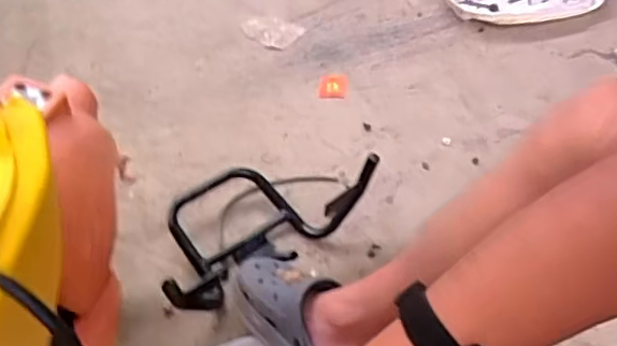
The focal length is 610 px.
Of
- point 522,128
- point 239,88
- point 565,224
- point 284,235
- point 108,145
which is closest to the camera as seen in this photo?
point 565,224

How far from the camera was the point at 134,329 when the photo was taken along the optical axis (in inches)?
32.04

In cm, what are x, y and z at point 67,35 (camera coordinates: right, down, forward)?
(-53.3, -30.3, 135.8)

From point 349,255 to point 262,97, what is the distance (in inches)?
16.53

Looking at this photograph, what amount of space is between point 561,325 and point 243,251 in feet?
2.03

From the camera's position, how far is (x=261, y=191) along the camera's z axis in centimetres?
96.9

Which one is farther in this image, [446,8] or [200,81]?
[446,8]

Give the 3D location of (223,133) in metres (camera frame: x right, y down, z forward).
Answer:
(-0.151, -0.069, 1.085)

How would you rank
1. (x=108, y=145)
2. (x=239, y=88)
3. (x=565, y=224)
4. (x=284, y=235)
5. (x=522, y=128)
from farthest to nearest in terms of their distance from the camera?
(x=239, y=88) → (x=522, y=128) → (x=284, y=235) → (x=108, y=145) → (x=565, y=224)

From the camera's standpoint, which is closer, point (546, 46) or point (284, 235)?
point (284, 235)

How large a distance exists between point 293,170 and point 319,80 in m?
0.26

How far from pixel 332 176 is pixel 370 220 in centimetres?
11.2

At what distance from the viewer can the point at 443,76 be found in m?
1.19

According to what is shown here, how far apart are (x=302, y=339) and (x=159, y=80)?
2.336 feet

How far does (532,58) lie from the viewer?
123.4cm

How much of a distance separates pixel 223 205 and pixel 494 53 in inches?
26.14

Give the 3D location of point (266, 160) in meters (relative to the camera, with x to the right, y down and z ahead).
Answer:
(-0.072, -0.021, 1.039)

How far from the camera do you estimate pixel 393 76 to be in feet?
3.95

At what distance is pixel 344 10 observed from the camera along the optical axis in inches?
54.81

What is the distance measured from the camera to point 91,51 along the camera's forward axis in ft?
4.33

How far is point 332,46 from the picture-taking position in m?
1.28

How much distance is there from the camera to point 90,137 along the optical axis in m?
0.63

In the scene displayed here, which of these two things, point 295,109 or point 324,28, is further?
point 324,28
